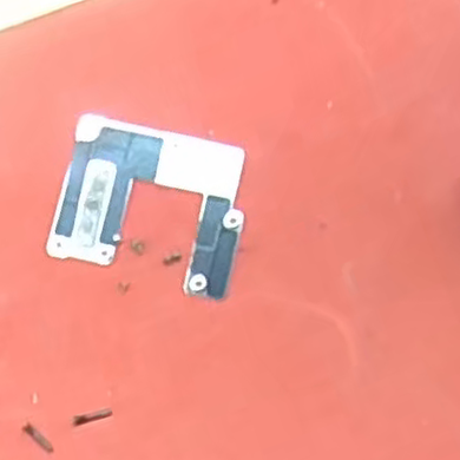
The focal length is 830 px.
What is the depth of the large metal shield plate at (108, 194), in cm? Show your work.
Edges: (61, 183), (242, 227)
Physical size ~ 3.3 cm
Apparent size = sqrt((242 - 61)**2 + (227 - 183)**2) = 186 px
Distance from the camera = focal length * physical size / apparent size = 830 * 3.3 / 186 = 14.7 cm
